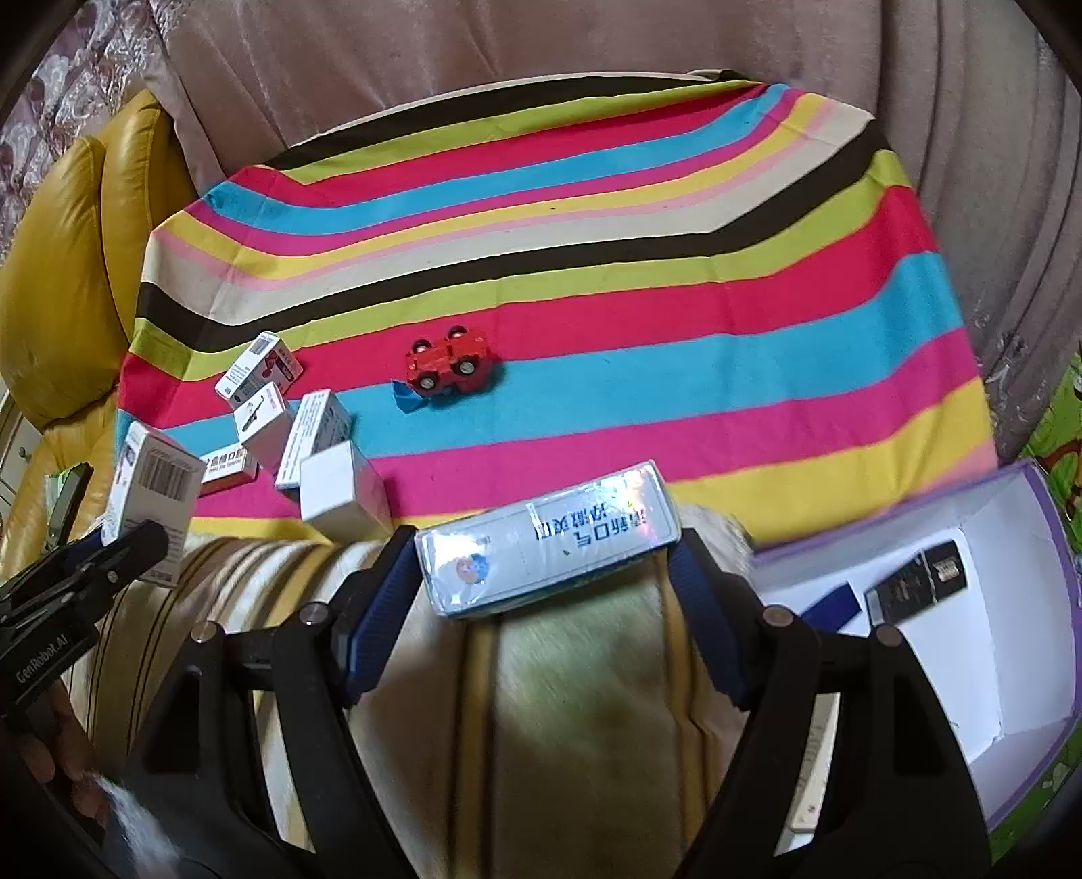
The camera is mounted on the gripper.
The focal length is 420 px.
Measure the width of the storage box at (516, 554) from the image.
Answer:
~24 mm
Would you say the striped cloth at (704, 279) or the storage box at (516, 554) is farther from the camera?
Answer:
the striped cloth
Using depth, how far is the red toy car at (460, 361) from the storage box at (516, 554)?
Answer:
~160 mm
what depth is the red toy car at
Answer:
~239 mm
